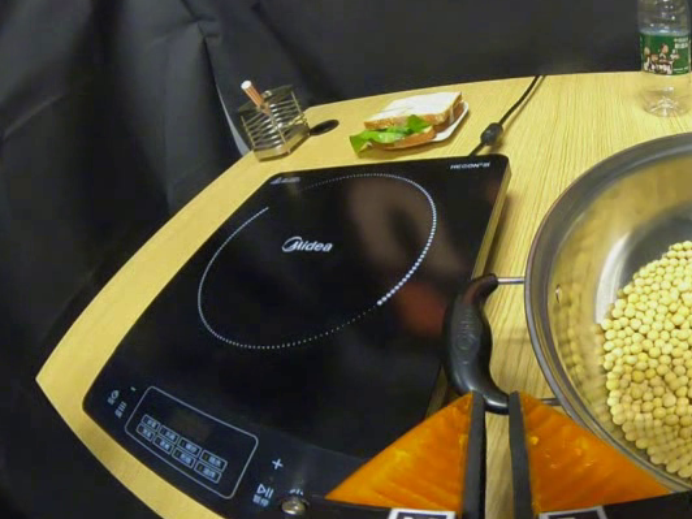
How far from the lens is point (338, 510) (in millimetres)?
78

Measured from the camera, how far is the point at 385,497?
8.9 centimetres

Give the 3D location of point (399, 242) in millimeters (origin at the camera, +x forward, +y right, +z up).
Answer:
(265, 35, 12)

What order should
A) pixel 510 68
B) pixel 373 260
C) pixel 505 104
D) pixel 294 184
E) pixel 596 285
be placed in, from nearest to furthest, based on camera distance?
pixel 596 285 < pixel 373 260 < pixel 294 184 < pixel 505 104 < pixel 510 68

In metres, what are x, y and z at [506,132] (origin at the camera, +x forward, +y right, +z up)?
(0.437, 0.182, 0.170)

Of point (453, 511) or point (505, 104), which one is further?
point (505, 104)

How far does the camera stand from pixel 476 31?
0.599 m

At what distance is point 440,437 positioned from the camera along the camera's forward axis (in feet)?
0.371

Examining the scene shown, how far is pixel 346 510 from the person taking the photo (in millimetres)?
78

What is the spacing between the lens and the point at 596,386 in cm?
16.6

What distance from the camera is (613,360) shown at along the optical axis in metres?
0.175

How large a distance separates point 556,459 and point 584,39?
714 millimetres

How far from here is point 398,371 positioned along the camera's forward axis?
191mm

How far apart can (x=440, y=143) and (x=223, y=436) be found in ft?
1.335

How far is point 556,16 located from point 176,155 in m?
0.912

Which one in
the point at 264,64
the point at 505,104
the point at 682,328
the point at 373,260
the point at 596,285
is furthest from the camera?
the point at 264,64

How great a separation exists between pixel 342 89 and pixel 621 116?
590 mm

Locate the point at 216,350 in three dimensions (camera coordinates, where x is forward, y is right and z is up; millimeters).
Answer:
(253, -87, -65)

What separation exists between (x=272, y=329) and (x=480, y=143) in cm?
29.1

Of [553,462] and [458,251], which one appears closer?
[553,462]

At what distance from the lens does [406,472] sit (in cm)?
9.8

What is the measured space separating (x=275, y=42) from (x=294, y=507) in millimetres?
920

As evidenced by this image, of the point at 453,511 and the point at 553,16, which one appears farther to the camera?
the point at 553,16
